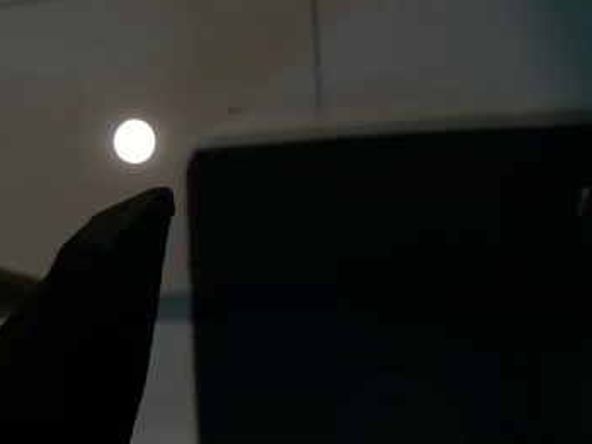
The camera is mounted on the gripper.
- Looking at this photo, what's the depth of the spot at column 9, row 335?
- 3.3 inches
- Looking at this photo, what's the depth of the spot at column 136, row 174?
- 29.9 inches
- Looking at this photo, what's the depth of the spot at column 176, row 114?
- 29.6 inches
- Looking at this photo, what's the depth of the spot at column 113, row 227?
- 3.8 inches
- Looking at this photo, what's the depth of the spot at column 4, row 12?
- 32.8 inches
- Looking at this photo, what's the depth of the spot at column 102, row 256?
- 3.5 inches
